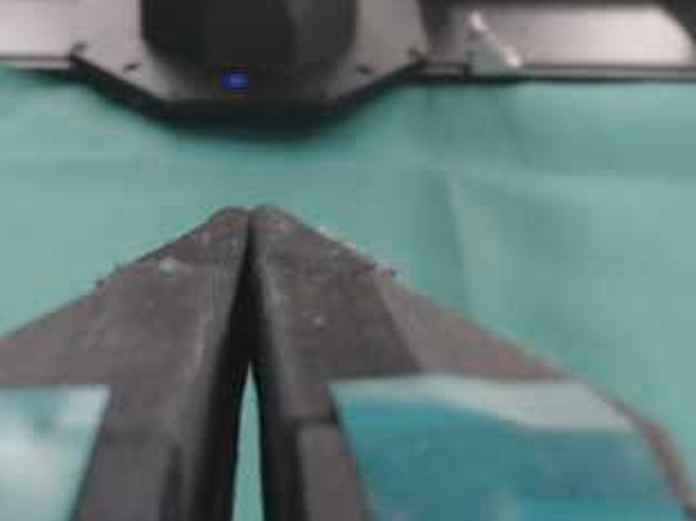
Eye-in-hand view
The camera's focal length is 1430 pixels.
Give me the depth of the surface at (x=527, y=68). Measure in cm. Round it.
79cm
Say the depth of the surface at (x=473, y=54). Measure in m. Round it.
0.78m
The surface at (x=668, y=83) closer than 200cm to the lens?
yes
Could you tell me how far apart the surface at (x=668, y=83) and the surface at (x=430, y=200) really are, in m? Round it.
0.18m
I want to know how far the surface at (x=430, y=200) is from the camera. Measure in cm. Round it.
69cm
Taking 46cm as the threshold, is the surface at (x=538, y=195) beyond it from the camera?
yes
